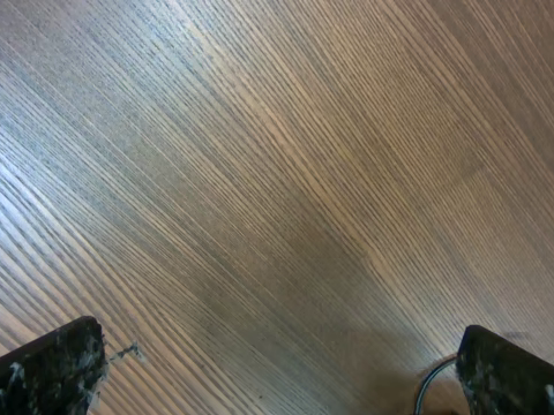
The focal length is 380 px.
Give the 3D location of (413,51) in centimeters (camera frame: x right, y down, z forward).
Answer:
(8.1, -9.3, 21.9)

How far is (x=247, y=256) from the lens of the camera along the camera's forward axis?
0.24 m

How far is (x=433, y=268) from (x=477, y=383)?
177mm

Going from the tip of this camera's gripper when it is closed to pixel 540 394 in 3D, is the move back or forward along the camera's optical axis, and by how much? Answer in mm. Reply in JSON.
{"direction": "back", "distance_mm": 30}

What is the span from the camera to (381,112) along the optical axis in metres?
0.23

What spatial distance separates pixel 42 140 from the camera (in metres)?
0.22

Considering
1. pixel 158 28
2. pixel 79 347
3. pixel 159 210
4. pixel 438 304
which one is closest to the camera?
pixel 79 347

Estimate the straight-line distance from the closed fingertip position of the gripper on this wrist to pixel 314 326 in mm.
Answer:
170

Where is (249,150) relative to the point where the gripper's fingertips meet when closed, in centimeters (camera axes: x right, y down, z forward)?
(-1.7, -6.8, 13.1)

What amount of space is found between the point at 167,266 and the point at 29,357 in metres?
0.17

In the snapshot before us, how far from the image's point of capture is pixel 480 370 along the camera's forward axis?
0.09 m

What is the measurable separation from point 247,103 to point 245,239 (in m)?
0.08

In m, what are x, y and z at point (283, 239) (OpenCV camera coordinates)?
(0.004, 0.020, 0.240)

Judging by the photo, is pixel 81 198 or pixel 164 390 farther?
pixel 164 390

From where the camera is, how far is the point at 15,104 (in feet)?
0.69

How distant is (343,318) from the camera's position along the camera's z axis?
0.842 ft

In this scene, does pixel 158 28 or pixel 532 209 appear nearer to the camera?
pixel 158 28

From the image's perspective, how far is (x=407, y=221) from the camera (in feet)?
0.80

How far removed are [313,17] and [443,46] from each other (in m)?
0.08

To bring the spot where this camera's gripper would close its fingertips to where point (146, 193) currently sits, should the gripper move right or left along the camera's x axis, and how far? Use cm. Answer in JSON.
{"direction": "left", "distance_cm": 8.0}

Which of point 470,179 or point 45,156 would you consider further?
point 470,179

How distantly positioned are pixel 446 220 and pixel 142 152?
0.647 feet

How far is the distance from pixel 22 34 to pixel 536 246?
0.34 m

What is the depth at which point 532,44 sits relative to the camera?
22.3 centimetres

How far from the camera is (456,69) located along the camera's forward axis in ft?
0.73

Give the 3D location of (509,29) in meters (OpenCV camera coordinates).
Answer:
(0.140, -0.107, 0.220)

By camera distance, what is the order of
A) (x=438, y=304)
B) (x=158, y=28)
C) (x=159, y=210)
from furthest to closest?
1. (x=438, y=304)
2. (x=159, y=210)
3. (x=158, y=28)
